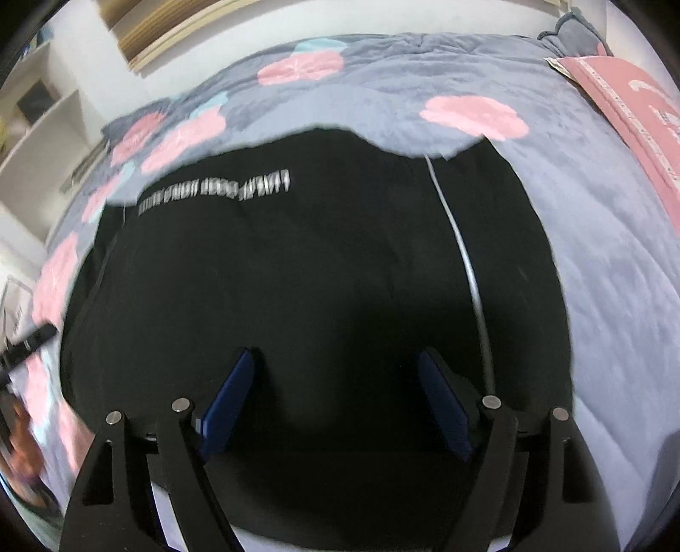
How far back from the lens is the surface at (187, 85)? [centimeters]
approx. 58.6 cm
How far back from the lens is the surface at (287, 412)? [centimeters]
approx. 9.7 cm
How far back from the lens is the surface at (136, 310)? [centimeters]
approx. 12.9 cm
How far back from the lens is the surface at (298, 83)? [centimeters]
approx. 42.6 cm
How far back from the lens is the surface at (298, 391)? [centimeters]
approx. 10.1 cm
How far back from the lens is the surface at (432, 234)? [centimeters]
approx. 13.9 cm
